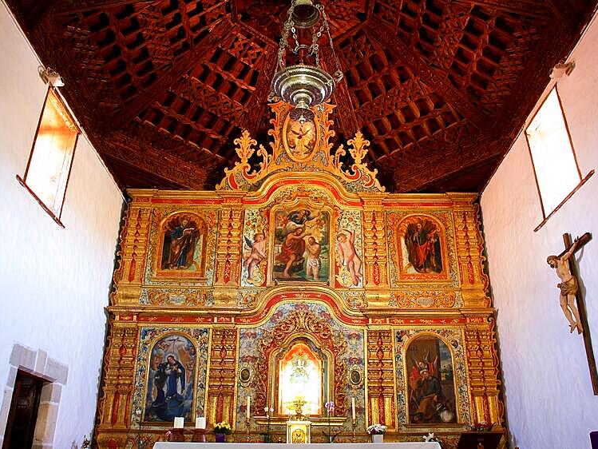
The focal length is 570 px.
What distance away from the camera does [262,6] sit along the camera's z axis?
34.8ft

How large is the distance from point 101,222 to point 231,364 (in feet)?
12.1

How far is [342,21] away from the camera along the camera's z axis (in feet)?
35.7

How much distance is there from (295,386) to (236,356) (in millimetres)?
1249

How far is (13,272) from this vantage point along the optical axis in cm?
775

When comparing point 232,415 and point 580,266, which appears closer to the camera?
point 580,266

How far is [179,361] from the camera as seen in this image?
35.8 feet

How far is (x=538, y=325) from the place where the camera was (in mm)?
9096

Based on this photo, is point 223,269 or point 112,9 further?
point 223,269

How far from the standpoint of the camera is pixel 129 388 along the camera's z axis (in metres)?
10.6

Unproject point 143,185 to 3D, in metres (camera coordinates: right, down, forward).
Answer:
(-3.34, -0.83, 12.40)

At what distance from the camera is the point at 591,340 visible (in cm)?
743

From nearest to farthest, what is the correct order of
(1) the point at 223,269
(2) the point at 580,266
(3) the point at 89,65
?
1. (2) the point at 580,266
2. (3) the point at 89,65
3. (1) the point at 223,269

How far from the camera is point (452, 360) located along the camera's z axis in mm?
10900

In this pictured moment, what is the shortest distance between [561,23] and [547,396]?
5562 millimetres

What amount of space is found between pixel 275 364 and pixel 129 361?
8.97 ft

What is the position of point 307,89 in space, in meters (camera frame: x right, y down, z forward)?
(0.11, -1.70, 7.21)

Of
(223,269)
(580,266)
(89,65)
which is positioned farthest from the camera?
(223,269)

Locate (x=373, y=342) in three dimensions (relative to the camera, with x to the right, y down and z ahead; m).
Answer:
(1.43, 2.27, 11.04)

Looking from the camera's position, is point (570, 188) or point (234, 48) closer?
point (570, 188)

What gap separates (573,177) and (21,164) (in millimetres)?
7786

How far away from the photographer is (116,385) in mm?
10696

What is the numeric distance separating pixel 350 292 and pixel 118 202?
518cm
